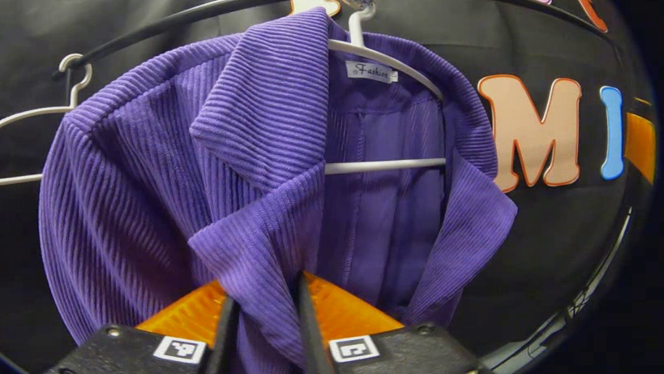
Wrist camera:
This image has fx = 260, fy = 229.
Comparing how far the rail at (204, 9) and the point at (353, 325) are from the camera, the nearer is the point at (353, 325).
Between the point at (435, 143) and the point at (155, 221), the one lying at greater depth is the point at (435, 143).
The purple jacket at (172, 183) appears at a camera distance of 0.09 m.
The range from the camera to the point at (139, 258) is 0.09 m.
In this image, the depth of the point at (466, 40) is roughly 0.45 m.
